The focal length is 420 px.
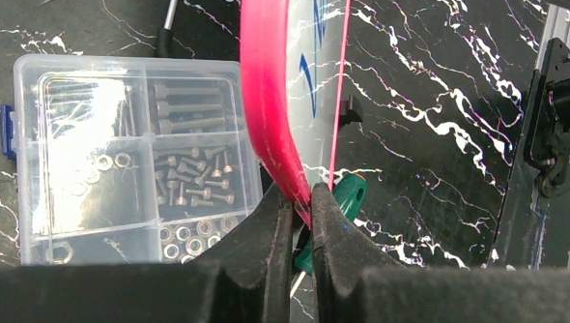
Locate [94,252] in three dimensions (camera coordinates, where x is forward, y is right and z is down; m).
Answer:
(0.226, -0.100, 0.048)

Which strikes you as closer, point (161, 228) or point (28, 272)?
point (28, 272)

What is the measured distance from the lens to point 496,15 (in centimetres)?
49.1

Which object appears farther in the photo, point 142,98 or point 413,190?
point 413,190

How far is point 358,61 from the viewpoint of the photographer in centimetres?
38.3

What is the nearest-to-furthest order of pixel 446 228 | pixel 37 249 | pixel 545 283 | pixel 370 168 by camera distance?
pixel 545 283
pixel 37 249
pixel 370 168
pixel 446 228

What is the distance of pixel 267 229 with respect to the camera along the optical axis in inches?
3.78

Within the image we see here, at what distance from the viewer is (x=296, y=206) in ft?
0.405

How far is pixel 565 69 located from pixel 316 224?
1.905 feet

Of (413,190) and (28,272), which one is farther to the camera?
(413,190)

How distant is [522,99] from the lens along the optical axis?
48.8cm

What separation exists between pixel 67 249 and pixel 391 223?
0.256 m

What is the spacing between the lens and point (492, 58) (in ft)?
1.558

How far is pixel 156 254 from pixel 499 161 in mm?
378

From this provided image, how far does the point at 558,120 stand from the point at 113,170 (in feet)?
1.660

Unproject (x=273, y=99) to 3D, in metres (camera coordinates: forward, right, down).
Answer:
(0.091, -0.002, -0.014)

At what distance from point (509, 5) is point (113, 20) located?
0.475 meters

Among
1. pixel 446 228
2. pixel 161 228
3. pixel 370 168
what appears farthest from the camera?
pixel 446 228

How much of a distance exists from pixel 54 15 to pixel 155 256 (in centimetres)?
17.2

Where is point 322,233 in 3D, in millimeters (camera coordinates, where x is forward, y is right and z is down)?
(93, 8, 16)

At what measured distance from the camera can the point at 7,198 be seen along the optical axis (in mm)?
252

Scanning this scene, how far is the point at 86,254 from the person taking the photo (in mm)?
225

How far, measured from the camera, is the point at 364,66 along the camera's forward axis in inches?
15.18
